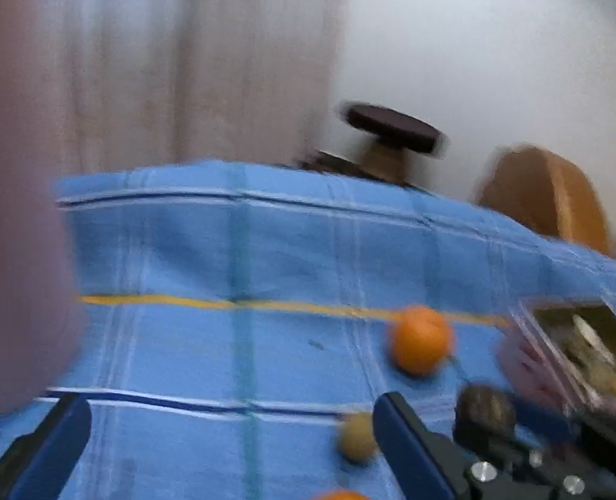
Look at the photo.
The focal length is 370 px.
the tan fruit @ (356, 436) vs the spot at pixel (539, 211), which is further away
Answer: the spot at pixel (539, 211)
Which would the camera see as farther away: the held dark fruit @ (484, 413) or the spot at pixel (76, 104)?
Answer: the spot at pixel (76, 104)
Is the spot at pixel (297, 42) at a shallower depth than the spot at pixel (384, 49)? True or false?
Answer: true
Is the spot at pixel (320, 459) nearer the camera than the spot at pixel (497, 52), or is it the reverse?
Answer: the spot at pixel (320, 459)
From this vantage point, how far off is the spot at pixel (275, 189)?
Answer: 273 millimeters
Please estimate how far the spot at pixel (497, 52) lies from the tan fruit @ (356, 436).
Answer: 2589 millimeters
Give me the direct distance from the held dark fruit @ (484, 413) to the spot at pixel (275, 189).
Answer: 205 millimeters
